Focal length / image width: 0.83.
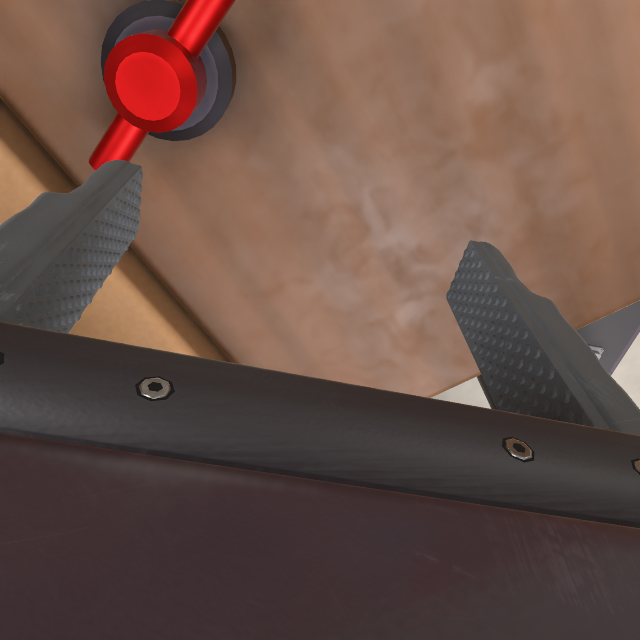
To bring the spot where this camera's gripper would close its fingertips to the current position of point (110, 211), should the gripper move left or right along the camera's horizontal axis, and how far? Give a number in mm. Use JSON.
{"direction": "left", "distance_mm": 51}

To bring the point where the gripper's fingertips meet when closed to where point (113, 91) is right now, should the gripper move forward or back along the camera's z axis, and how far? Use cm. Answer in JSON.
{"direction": "forward", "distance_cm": 7.0}

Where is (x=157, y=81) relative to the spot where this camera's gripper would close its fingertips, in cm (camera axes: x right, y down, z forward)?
(-7.1, -8.3, 6.7)

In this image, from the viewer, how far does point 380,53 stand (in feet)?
1.007

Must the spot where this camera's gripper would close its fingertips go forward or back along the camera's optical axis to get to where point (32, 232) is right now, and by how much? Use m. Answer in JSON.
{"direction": "back", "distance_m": 0.069}

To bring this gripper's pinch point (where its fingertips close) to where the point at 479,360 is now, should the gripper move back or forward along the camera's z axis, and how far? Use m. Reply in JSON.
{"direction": "back", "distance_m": 0.025}

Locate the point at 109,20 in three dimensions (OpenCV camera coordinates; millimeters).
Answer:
(-116, -165, 293)

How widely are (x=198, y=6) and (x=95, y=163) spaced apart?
97mm

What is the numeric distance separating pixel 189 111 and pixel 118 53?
0.127 ft

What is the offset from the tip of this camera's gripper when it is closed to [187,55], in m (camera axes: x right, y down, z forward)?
(-0.058, -0.098, 0.072)

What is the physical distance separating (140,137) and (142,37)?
0.176 feet

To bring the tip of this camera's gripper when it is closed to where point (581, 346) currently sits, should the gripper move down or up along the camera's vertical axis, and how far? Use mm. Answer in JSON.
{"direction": "down", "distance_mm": 35}

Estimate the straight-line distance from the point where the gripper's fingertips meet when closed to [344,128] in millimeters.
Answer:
171

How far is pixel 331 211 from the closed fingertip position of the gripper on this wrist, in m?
0.178

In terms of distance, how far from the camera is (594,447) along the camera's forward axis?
0.080 m

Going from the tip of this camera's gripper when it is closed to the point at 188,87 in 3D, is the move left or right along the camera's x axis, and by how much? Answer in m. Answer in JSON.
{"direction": "left", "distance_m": 0.058}

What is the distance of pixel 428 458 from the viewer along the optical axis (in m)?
0.069

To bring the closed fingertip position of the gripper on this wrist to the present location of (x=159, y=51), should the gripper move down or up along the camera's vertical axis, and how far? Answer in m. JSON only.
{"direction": "up", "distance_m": 0.095}

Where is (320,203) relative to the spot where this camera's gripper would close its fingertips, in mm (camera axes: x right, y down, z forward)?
(5, -48, 169)

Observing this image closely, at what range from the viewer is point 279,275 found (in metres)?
0.379
